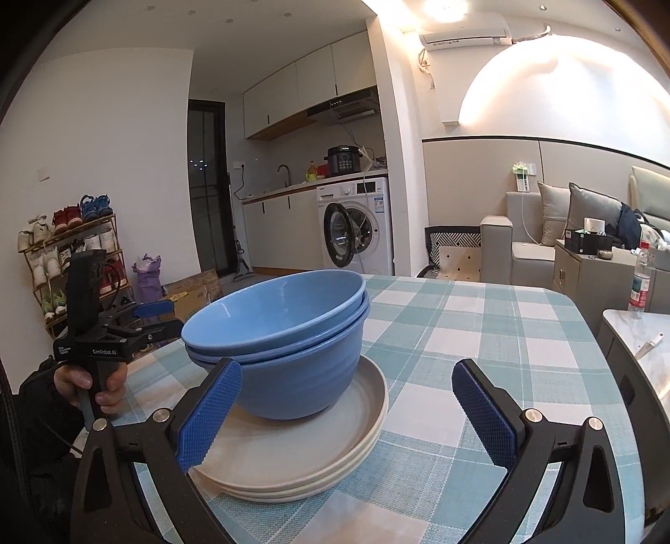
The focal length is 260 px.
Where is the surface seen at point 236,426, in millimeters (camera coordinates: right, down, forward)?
(-104, 130, 202)

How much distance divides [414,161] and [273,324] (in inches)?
74.31

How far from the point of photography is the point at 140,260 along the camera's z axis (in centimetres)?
119.8

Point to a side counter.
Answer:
(640,334)

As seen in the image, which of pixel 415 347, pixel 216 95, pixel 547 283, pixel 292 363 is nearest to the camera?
pixel 292 363

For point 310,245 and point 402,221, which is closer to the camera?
point 402,221

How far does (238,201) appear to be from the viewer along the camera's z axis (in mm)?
2642

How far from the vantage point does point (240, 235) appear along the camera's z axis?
8.995ft

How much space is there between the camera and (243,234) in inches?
108.63

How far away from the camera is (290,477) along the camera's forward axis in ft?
0.483

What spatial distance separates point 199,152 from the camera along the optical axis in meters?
2.115

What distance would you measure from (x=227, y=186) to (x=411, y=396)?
9.553 feet

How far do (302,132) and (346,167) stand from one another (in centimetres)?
110.8

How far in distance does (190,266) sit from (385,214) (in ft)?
4.973

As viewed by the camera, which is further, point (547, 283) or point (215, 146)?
point (215, 146)

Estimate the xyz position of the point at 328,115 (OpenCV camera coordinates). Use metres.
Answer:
(-0.170, -1.676, 2.057)

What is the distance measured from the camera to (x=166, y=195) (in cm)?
144.5

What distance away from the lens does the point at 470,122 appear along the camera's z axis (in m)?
1.620

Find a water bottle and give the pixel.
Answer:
[638,285]
